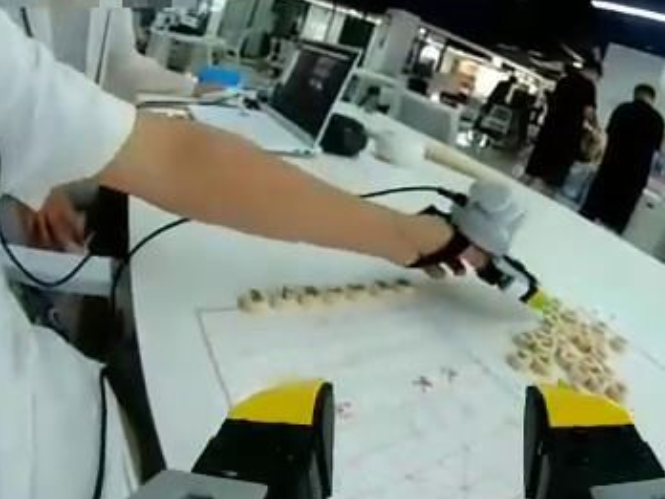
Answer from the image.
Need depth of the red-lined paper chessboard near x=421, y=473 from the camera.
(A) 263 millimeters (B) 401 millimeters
A

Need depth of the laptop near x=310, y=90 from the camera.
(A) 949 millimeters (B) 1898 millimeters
A

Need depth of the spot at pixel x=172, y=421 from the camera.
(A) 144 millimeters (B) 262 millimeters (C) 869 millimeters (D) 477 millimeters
B

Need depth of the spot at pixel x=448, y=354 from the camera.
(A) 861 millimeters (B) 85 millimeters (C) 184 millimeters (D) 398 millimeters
D

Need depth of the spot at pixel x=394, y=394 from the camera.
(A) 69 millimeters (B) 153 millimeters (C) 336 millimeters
C

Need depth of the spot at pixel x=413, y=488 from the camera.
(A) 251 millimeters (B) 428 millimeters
A

